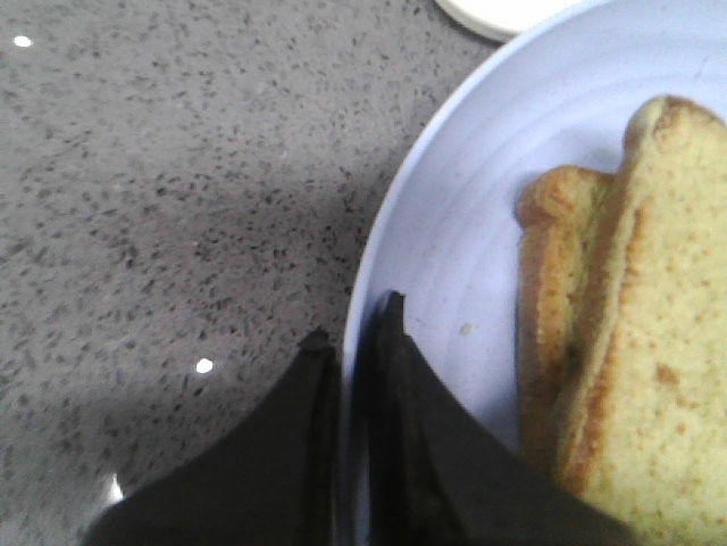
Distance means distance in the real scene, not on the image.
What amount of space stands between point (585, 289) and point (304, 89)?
97 mm

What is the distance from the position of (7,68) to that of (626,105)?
18.6 centimetres

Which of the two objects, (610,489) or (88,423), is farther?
(88,423)

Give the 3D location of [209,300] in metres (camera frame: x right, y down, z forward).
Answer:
(-0.042, 0.014, 0.153)

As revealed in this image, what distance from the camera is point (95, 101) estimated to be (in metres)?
0.162

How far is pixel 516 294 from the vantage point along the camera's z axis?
162 mm

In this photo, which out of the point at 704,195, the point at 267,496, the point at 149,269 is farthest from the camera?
the point at 149,269

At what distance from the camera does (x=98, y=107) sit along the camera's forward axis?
16.1 centimetres

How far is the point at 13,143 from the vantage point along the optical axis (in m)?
0.158

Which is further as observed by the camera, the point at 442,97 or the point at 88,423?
the point at 442,97

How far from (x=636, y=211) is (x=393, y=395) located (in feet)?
0.257

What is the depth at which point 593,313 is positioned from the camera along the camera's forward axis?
0.427ft

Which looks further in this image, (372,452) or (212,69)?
(212,69)

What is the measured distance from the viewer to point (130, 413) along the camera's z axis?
145 mm

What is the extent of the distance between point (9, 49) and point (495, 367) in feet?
0.550

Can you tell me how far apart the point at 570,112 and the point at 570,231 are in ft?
0.163

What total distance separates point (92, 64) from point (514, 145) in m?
0.126

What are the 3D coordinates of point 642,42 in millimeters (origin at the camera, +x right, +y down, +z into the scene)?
(82, -61, 167)

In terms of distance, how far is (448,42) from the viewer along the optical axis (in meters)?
0.173

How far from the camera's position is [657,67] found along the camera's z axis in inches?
6.80

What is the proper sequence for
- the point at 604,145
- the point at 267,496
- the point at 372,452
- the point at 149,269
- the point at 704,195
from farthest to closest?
the point at 604,145
the point at 149,269
the point at 704,195
the point at 372,452
the point at 267,496

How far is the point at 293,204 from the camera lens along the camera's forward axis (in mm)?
160

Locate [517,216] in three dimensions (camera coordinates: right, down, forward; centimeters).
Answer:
(4.5, -0.9, 16.5)
